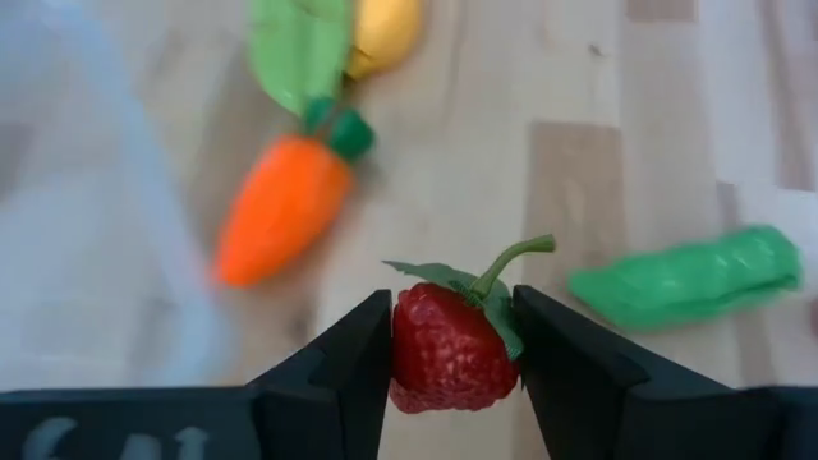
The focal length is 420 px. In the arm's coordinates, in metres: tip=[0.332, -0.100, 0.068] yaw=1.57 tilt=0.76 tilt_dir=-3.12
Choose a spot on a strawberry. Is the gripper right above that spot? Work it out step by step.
Strawberry: at (455, 340)
Spot straight below the gripper: (451, 306)
Error right in the picture ~ -0.001 m
Error up in the picture ~ -0.011 m
Picture right, in the arm's axes = (cos(yaw), sin(yaw)) = (cos(1.57), sin(1.57)) = (0.001, 1.000)
Picture up, in the arm's axes = (-sin(yaw), cos(yaw)) = (-1.000, 0.001)
Move = error right * picture right + error up * picture up = -0.001 * (0.001, 1.000) + (-0.011) * (-1.000, 0.001) = (0.011, -0.001) m
Goal = tip + move = (0.332, -0.100) + (0.011, -0.001) = (0.343, -0.101) m
Length of the move = sqrt(0.011**2 + (-0.001)**2) = 0.011 m
Lined up (within 0.02 m)? 0.011 < 0.02, so yes
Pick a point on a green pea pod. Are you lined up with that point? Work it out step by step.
Green pea pod: at (674, 286)
Spot straight below the gripper: (451, 306)
Error right in the picture ~ 0.088 m
Error up in the picture ~ 0.018 m
Picture right, in the arm's axes = (cos(yaw), sin(yaw)) = (cos(1.57), sin(1.57)) = (0.001, 1.000)
Picture up, in the arm's axes = (-sin(yaw), cos(yaw)) = (-1.000, 0.001)
Move = error right * picture right + error up * picture up = 0.088 * (0.001, 1.000) + 0.018 * (-1.000, 0.001) = (-0.018, 0.088) m
Goal = tip + move = (0.332, -0.100) + (-0.018, 0.088) = (0.314, -0.012) m
Length of the move = sqrt((-0.018)**2 + 0.088**2) = 0.090 m
Lined up (within 0.02 m)? 0.090 >= 0.02, so no
